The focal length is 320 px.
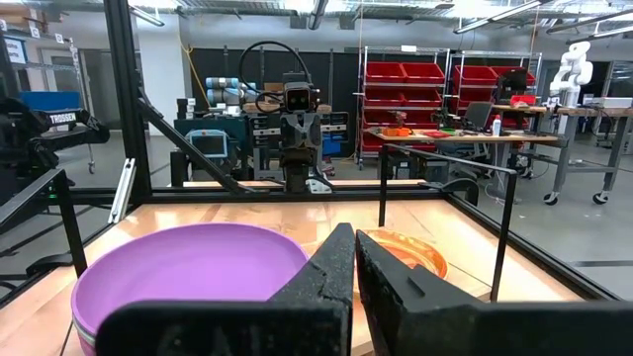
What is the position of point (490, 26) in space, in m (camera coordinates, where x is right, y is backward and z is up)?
(2.386, -4.402, 2.120)

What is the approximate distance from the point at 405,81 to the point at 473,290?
12.074ft

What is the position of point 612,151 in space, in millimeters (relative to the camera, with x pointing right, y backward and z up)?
(2797, -3015, 264)

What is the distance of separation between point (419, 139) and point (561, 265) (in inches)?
96.09

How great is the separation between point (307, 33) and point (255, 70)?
3.061 ft

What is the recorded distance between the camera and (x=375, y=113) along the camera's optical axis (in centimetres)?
374.1

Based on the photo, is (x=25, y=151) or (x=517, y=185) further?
(x=517, y=185)

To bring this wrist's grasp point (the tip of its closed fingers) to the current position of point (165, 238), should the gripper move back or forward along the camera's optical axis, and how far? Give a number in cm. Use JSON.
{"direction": "forward", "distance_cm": 20.9}

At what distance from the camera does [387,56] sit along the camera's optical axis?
3948 mm

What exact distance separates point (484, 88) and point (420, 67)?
86.8 centimetres

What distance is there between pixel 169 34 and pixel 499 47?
14.405 feet

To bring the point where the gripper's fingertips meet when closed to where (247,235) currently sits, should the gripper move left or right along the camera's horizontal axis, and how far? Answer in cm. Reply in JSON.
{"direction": "left", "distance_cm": 8.6}

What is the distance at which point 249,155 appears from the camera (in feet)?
9.262

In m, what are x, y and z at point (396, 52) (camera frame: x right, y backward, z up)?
(0.946, -3.848, 1.522)

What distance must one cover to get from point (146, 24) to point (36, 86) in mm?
1401

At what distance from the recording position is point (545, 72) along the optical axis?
14.904 ft

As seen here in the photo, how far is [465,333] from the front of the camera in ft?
0.128

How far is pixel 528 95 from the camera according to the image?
11.945 ft

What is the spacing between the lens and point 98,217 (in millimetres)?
638

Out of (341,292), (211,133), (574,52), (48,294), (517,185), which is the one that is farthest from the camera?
(517,185)

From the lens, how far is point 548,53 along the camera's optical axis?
178.04 inches

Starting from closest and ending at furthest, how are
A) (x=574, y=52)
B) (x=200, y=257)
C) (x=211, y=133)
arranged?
1. (x=200, y=257)
2. (x=211, y=133)
3. (x=574, y=52)

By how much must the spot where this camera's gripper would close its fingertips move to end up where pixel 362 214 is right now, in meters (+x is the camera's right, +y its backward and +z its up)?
(0.083, -0.555, -0.052)

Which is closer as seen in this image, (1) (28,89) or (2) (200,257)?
(2) (200,257)

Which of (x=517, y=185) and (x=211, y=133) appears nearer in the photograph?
(x=211, y=133)

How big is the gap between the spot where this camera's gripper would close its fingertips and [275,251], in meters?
0.243

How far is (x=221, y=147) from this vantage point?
2.395 metres
